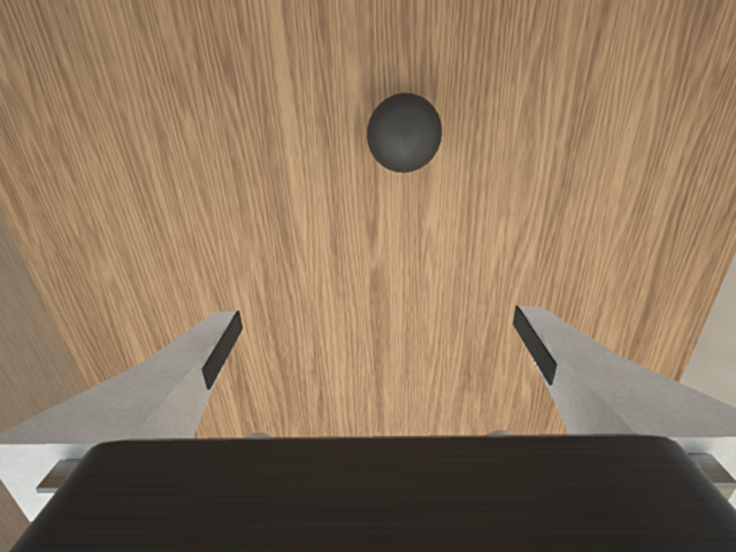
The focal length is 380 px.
<question>Is it the case that the ball @ 404,132 lies farther from the camera than the point at 14,208? Reply YES or NO.</question>
<answer>NO</answer>
<question>How far apart are the point at 508,237 and the ball @ 404,132 in real space, point to point, in mm? Reply in plain English.</question>
<answer>Between the point at 508,237 and the ball @ 404,132, the distance is 114 millimeters.</answer>
<question>what depth is the point at 217,285 at
Measure in mm. Reply in plain English.</question>
<answer>From the lens, the point at 217,285 is about 292 millimeters away.</answer>
<question>what depth is the point at 508,237 at
Measure in mm. Reply in plain English.</question>
<answer>Looking through the camera, the point at 508,237 is about 264 millimeters away.</answer>
<question>Along the viewing direction, how far away is the point at 418,223, in mm? Reply in plain English.</question>
<answer>From where the picture was taken, the point at 418,223 is about 262 millimeters away.</answer>
<question>Which of the point at 236,194 or the point at 209,14 is the shorter distance from the camera? Reply in plain English.</question>
<answer>Weighing the point at 236,194 against the point at 209,14 for camera distance, the nearer is the point at 209,14.</answer>
<question>Guess how far the point at 443,231 is from the lens. Measure in mm. Reply in plain English.</question>
<answer>The camera is separated from the point at 443,231 by 264 millimeters.</answer>
<question>How far from the point at 236,194 is the point at 209,14, in mm? Reply in plain English.</question>
<answer>distance from the point at 209,14 to the point at 236,194 is roughly 103 millimeters</answer>
